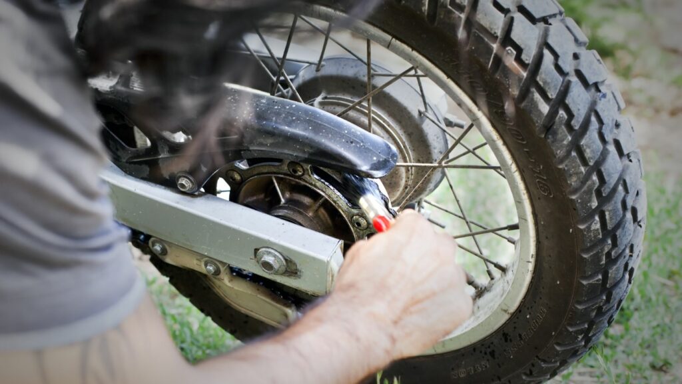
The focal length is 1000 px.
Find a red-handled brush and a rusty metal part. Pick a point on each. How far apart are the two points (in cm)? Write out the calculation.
Red-handled brush: pixel (367, 200), depth ≈ 101.9 cm
Rusty metal part: pixel (296, 198), depth ≈ 110.3 cm
Offset in the image plane ≈ 7.7 cm
Depth offset = 110.3 - 101.9 = 8.4 cm
Distance = sqrt(offset in the image plane^2 + depth offset^2) = sqrt(7.7^2 + 8.4^2) = 11.4 cm
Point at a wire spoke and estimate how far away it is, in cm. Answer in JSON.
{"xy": [469, 224], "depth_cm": 126.4}
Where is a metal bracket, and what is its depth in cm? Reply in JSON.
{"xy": [226, 230], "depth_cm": 104.9}
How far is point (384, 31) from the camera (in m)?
0.973
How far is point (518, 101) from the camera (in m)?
0.956
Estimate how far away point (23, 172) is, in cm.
68.6
